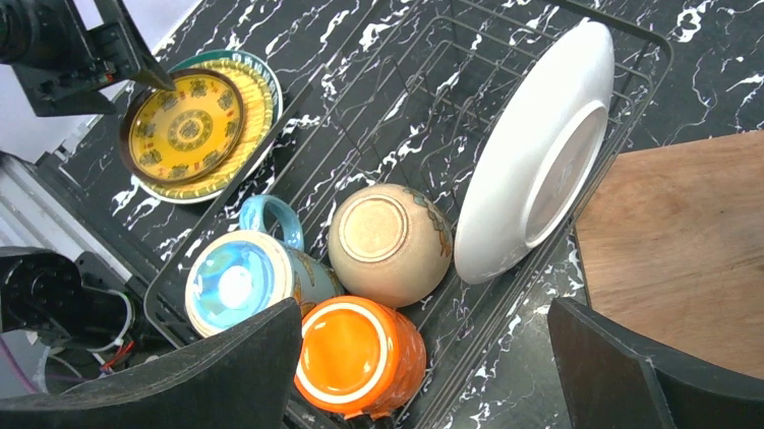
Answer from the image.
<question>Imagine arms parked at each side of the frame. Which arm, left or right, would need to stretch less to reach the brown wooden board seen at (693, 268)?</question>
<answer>Right</answer>
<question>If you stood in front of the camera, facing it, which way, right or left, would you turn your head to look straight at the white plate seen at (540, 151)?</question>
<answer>Left</answer>
